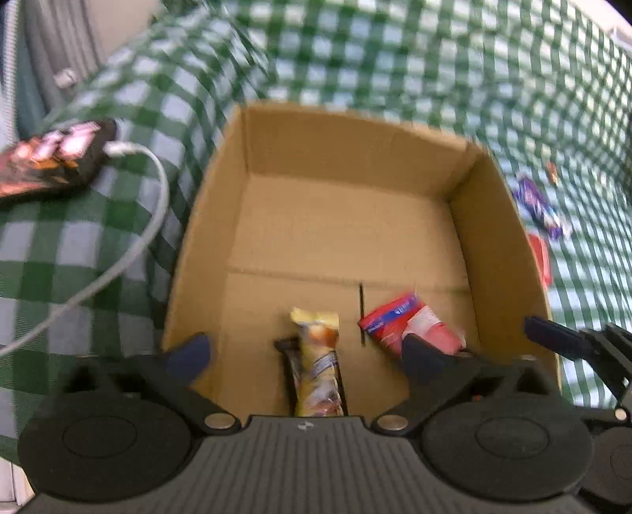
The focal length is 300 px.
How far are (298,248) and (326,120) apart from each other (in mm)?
137

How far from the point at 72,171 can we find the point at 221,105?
269 mm

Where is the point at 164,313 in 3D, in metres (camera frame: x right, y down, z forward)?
(-0.124, 0.043, 0.231)

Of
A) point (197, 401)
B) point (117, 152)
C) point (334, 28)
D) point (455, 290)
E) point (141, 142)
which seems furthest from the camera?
point (334, 28)

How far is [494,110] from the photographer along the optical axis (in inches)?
18.70

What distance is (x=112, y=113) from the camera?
0.201 m

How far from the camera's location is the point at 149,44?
272 millimetres

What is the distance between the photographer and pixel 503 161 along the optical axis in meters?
0.472

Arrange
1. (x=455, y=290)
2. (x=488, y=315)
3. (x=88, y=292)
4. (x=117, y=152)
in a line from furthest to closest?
1. (x=455, y=290)
2. (x=488, y=315)
3. (x=117, y=152)
4. (x=88, y=292)

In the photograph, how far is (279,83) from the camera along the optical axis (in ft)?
1.561

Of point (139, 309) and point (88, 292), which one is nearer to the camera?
point (88, 292)

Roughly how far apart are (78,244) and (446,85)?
0.602 metres

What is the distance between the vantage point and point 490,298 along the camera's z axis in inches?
10.38

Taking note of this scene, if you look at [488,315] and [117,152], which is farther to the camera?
[488,315]

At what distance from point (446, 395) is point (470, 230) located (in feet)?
0.977

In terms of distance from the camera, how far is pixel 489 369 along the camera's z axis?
0.080m

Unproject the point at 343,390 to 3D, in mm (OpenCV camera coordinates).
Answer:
(30, 105, 228)

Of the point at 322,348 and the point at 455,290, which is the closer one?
the point at 322,348

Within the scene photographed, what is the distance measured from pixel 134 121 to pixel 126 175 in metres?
0.066

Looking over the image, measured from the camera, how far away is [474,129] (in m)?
0.497

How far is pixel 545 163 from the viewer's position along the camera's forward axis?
0.498m

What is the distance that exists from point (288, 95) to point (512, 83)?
0.480m

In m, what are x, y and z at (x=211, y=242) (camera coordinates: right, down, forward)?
(-0.075, -0.017, 0.221)
